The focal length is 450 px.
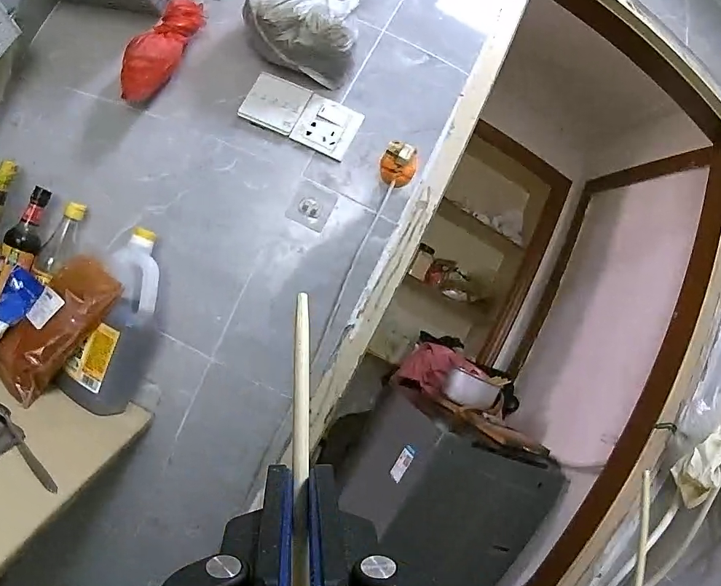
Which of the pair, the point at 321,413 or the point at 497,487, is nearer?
the point at 321,413

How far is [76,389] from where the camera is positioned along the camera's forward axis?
1.642ft

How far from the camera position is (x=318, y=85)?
0.634 m

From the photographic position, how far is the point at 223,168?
0.622m

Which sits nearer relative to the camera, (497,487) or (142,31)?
(142,31)

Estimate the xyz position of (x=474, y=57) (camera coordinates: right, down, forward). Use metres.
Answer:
(0.206, -0.410, 0.682)

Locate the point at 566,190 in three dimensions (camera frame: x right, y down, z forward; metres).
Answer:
(1.035, -0.538, 2.037)

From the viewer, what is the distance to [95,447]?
17.07 inches

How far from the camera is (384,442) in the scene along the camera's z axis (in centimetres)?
129.3

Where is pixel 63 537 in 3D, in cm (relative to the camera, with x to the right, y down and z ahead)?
(-52.1, 42.2, 57.6)

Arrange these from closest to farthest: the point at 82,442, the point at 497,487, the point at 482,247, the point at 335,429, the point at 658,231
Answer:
the point at 82,442
the point at 497,487
the point at 658,231
the point at 335,429
the point at 482,247

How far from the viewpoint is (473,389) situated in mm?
1398

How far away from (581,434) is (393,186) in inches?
41.80

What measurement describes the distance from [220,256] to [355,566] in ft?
1.954

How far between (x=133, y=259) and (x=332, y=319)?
0.295 m

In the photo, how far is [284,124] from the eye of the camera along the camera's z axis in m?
0.627

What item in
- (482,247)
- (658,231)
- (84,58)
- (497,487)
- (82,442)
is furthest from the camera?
(482,247)

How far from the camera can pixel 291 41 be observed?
55.7 centimetres

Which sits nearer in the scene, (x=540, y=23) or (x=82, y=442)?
(x=82, y=442)

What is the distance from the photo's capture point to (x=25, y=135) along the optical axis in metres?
0.567

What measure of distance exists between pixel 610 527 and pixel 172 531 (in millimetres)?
892

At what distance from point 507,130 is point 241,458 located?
1.945 metres

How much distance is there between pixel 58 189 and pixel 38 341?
0.277 metres
